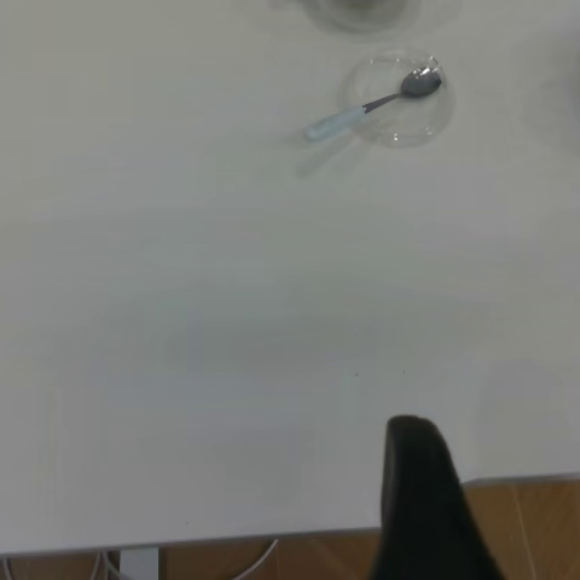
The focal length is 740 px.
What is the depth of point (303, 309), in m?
0.51
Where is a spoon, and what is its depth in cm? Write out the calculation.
Position in the image: (423, 81)
Opposite edges: (308, 139), (438, 74)
Span in the image = √((438 - 308)² + (139 - 74)²) = 145 px
Physical span ≈ 11.9 cm
Depth = focal length × physical span / span in the image = 740 × 11.9 / 145 = 60.7 cm
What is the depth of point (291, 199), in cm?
54.3
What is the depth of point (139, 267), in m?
0.52
